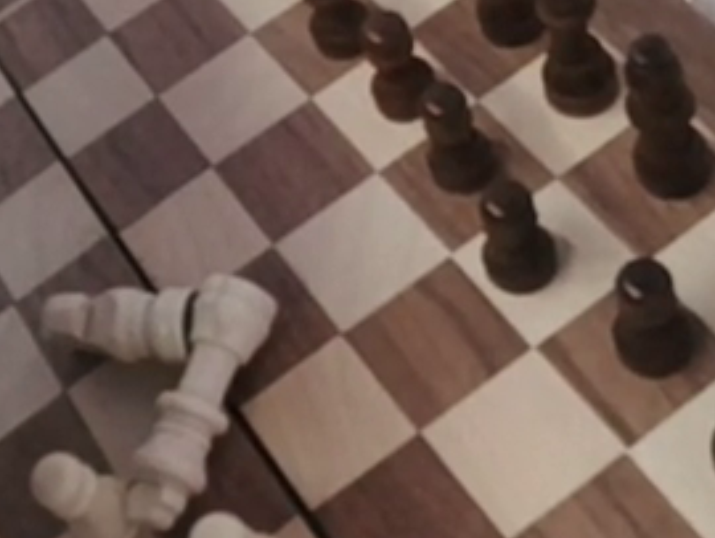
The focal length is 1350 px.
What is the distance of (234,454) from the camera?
285mm

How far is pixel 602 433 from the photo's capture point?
10.47 inches

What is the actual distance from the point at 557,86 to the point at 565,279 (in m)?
0.047

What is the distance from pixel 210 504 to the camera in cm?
28.0

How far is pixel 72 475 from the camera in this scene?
0.263 meters

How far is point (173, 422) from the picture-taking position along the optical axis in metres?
0.276

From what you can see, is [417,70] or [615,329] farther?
[417,70]

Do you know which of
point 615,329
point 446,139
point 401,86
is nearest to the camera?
point 615,329

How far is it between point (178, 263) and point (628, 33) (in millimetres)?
120

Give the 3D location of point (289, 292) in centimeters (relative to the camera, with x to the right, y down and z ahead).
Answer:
(-1.5, 0.5, 30.3)

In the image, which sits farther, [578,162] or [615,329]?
[578,162]

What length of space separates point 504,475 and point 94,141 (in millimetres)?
144

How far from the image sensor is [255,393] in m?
0.292

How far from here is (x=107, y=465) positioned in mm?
293

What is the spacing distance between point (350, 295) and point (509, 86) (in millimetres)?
65

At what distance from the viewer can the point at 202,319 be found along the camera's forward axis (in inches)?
11.21

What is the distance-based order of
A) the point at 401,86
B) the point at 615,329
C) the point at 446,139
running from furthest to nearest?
1. the point at 401,86
2. the point at 446,139
3. the point at 615,329

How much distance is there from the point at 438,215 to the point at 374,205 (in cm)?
1.6

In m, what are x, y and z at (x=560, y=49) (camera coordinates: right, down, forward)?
(0.045, -0.048, 0.294)

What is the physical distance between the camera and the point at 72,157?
1.120ft

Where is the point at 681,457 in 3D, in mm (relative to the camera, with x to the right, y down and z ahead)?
(63, 37, 259)

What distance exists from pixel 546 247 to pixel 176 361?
8.3 cm

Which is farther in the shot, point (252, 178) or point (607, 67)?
point (252, 178)
